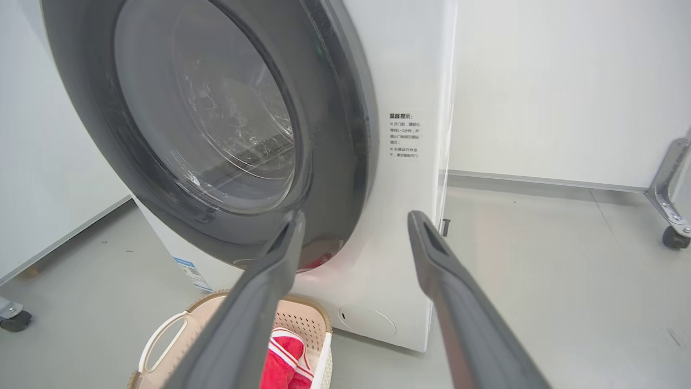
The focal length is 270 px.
Input: In this picture, how far from the camera is the small printed notice seen at [404, 135]?
Output: 260 millimeters
Input: I want the depth gap: how far behind point [369, 27] is point [275, 362]?
Output: 206 millimeters
Input: Can you tell how far point [614, 45] is from the camera?
Output: 558 millimeters
Input: Need the farther of point [216, 250] and point [478, 215] from the camera.
Output: point [478, 215]
Input: distance camera point [262, 237]
Output: 391 millimeters
Input: Find the distance between the small printed notice seen at [404, 135] and point [216, 250].
Output: 357 millimeters
